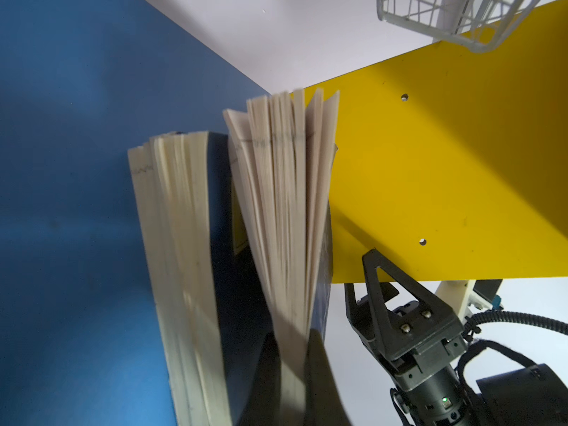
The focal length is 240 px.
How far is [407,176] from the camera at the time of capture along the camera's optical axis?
0.21 metres

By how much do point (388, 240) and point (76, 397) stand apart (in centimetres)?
22.3

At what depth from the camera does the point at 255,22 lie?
0.31 m

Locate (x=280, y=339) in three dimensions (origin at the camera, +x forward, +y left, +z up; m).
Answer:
(0.072, 0.001, -0.035)

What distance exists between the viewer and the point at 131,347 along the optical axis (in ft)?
0.30

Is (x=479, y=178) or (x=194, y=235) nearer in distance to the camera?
(x=194, y=235)

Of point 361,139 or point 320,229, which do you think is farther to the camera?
point 361,139

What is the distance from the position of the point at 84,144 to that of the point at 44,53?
0.02 metres

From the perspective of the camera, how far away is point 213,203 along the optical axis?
7.8cm

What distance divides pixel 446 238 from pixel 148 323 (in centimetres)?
22.5

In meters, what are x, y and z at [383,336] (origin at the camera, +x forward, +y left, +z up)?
(0.184, -0.077, -0.089)

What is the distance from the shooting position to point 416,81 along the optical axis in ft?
0.65

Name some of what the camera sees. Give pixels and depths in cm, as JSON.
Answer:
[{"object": "fanned navy book", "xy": [285, 192], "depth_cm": 6.6}]

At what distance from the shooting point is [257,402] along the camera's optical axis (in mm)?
61

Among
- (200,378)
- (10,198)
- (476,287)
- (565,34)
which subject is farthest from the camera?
(476,287)

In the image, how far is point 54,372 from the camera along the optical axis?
72 millimetres

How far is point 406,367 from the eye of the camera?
186 millimetres

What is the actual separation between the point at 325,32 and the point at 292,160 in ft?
1.23
